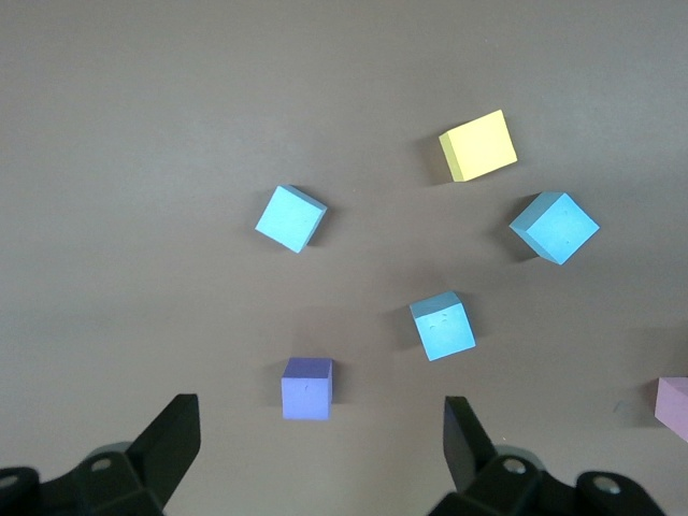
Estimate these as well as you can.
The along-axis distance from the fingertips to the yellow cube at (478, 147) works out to thirty-two centimetres.
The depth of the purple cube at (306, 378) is fifty-three centimetres.
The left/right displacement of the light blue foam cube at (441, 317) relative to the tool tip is twelve centimetres right.
